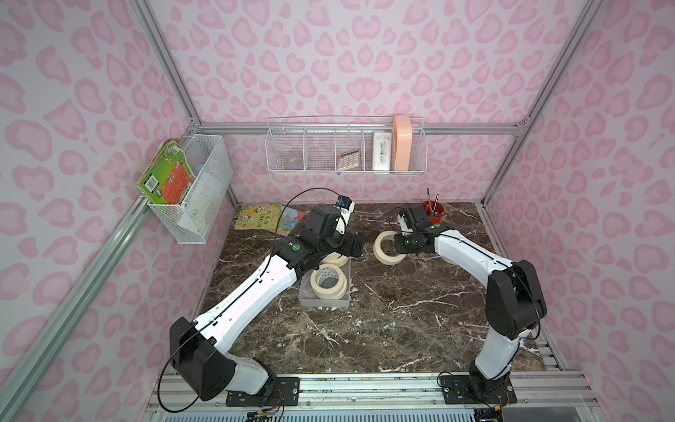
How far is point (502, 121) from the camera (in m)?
0.98
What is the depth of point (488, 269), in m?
0.52
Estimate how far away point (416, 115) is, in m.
0.96
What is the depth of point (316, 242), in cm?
56.1
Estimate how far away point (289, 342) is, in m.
0.84
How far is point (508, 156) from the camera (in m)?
1.06
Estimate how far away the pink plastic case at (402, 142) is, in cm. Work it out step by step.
Actual span: about 18.2 cm
Edge pixels: (402, 114), (402, 170)
Apparent span = 170 - 114 = 56 px
Focal length: about 260 px
Distance = focal length * actual span / apparent span = 260 * 18.2 / 56 = 84.5 cm
